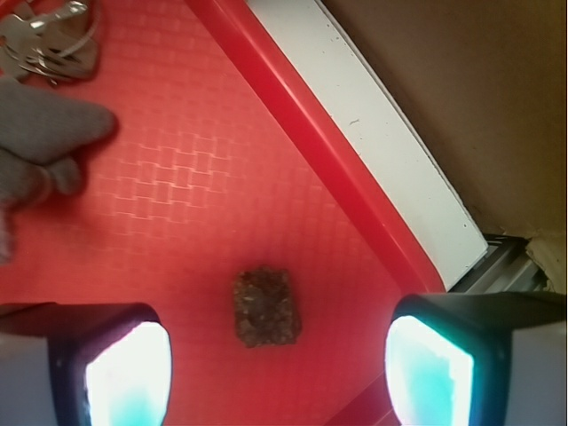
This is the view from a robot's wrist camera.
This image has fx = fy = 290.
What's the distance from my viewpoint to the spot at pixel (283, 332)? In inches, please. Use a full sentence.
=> From the viewpoint of this photo, the spot at pixel (283, 332) is 4.8 inches away.
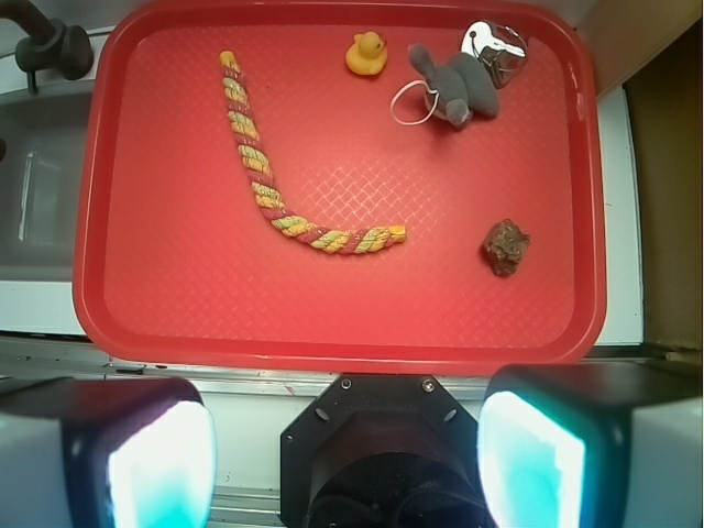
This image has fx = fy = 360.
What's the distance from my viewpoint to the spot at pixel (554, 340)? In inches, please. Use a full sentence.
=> From the viewpoint of this photo, the spot at pixel (554, 340) is 10.8 inches away.
